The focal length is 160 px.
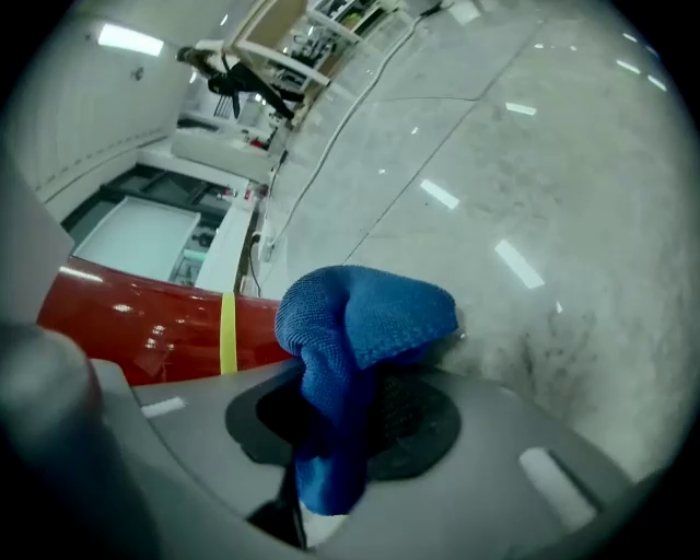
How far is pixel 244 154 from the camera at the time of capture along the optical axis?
195.9cm

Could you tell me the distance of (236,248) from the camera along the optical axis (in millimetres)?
1390

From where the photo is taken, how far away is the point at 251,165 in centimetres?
211.5

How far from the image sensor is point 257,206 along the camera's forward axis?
185.8 centimetres

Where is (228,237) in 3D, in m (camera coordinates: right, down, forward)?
(-1.171, -0.377, 1.401)

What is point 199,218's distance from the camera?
1.667 metres

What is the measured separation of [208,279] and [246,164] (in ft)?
6.958

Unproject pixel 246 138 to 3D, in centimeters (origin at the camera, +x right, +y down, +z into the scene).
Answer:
(-235.1, -322.1, 283.7)

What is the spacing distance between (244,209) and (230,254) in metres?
0.808

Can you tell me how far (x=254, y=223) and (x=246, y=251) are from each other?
0.483 metres

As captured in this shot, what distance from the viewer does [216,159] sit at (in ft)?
6.018

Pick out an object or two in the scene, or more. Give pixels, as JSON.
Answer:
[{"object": "cloth", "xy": [368, 316]}]

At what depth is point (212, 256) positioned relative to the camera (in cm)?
118.9

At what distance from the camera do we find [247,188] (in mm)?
1671
